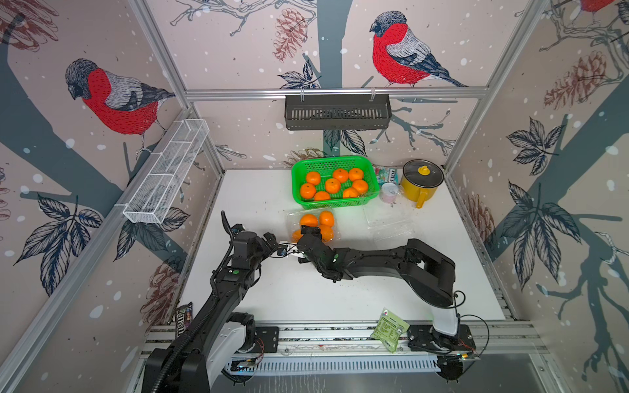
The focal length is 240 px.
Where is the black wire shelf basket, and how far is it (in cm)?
(305, 112), 107.8 cm
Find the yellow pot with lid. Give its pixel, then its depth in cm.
(421, 178), 102.4 cm
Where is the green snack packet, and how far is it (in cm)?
(386, 174), 116.0 cm
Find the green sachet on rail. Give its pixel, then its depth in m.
(387, 331), 0.754 m
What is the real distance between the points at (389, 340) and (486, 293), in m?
0.413
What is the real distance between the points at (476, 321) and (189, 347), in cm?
73.6
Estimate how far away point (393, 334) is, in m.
0.744
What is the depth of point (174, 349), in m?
0.421
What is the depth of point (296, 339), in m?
0.762
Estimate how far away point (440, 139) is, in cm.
114.4
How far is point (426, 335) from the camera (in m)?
0.749
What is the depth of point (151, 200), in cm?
71.6
